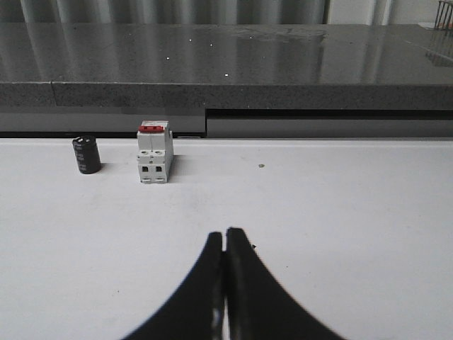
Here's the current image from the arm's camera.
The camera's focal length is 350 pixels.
- length (the capacitor): 5.2 cm.
- distance from camera to the capacitor: 46.7 cm.
